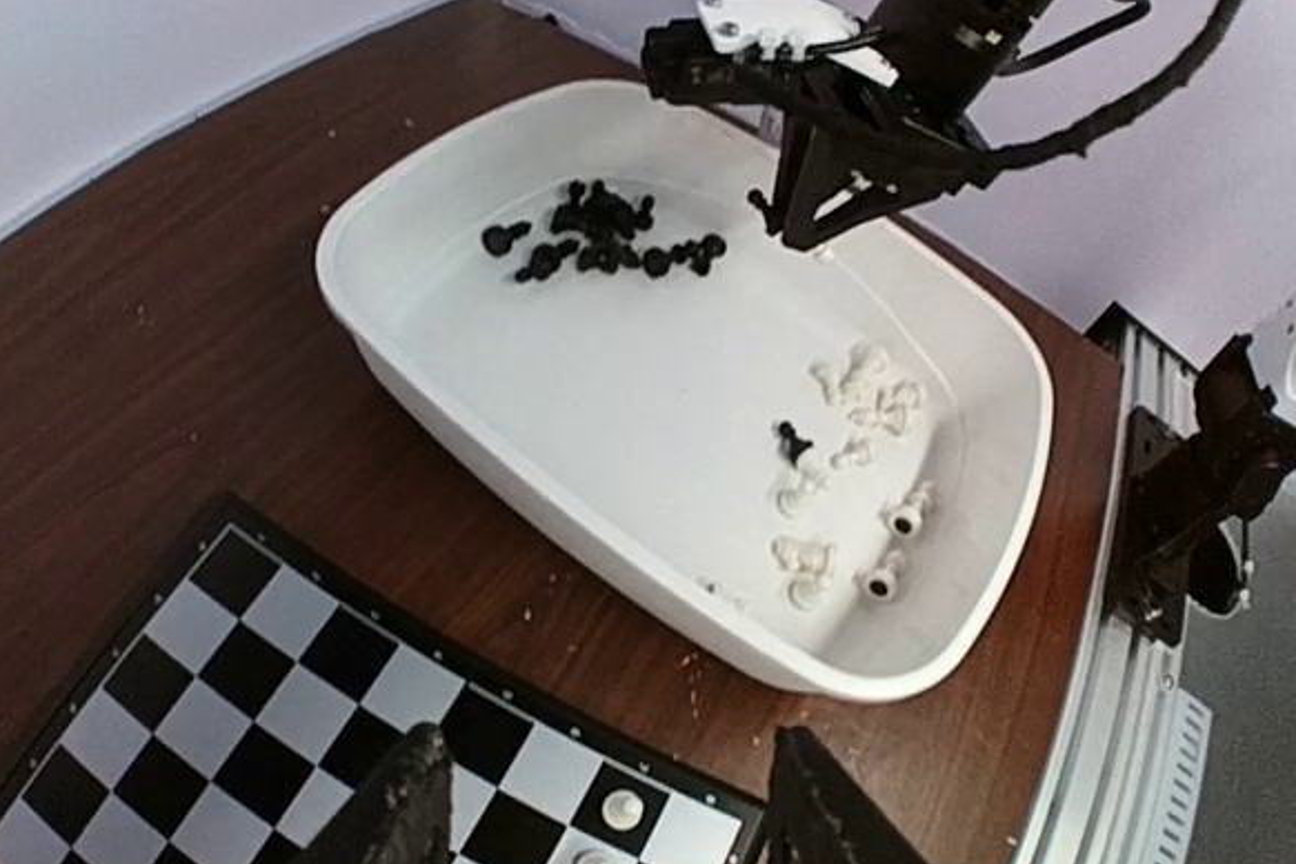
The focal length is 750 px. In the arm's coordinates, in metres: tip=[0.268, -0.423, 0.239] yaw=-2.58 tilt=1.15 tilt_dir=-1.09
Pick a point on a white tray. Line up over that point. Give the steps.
White tray: at (616, 403)
Where the gripper would land: (515, 861)
Error right in the image ≈ 0.039 m
Error up in the image ≈ 0.232 m
Image right, in the arm's axes = (cos(yaw), sin(yaw)) = (cos(-2.58), sin(-2.58)) = (-0.846, -0.533)
Image up, in the arm's axes = (-sin(yaw), cos(yaw)) = (0.533, -0.846)
Move = error right × image right + error up × image up = 0.039 × (-0.846, -0.533) + 0.232 × (0.533, -0.846) = (0.091, -0.217) m
Goal = tip + move = (0.268, -0.423) + (0.091, -0.217) = (0.359, -0.640) m
Distance to move = √(0.091² + (-0.217)²) = 0.235 m
Lined up to begin with (within 0.02 m)? 0.235 ≥ 0.02, so no
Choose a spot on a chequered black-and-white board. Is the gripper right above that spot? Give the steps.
Chequered black-and-white board: at (256, 687)
Where the gripper would land: (515, 861)
Error right in the image ≈ -0.110 m
Error up in the image ≈ 0.056 m
Image right, in the arm's axes = (cos(yaw), sin(yaw)) = (cos(-2.58), sin(-2.58)) = (-0.846, -0.533)
Image up, in the arm's axes = (-sin(yaw), cos(yaw)) = (0.533, -0.846)
Move = error right × image right + error up × image up = -0.110 × (-0.846, -0.533) + 0.056 × (0.533, -0.846) = (0.123, 0.011) m
Goal = tip + move = (0.268, -0.423) + (0.123, 0.011) = (0.391, -0.412) m
Distance to move = √(0.123² + 0.011²) = 0.123 m
Lined up (within 0.02 m)? 0.123 ≥ 0.02, so no
